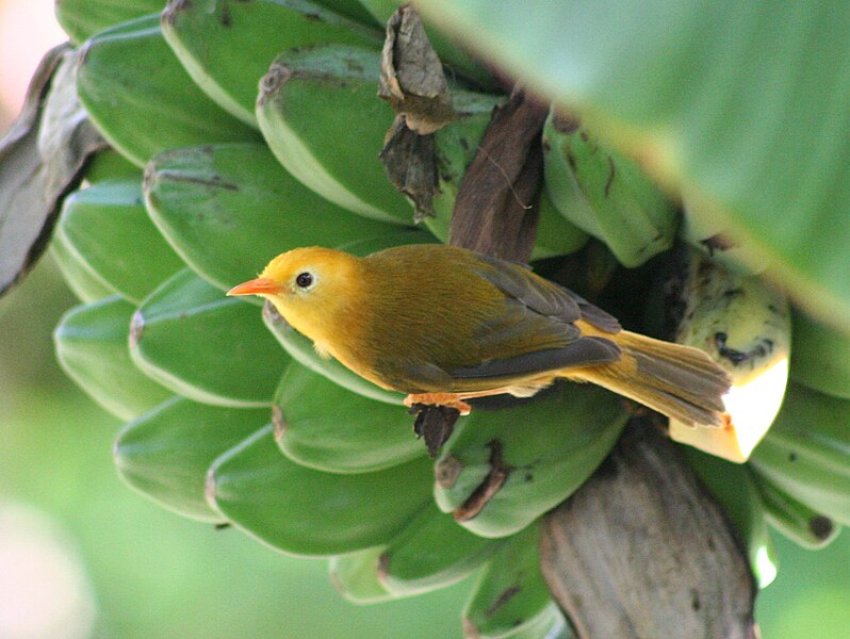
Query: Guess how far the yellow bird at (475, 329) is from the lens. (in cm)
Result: 45.7
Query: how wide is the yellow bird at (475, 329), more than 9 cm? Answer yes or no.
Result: no
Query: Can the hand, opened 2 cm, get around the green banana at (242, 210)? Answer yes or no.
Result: no
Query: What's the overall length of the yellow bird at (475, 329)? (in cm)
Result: 13.9
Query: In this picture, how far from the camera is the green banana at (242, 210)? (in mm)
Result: 432
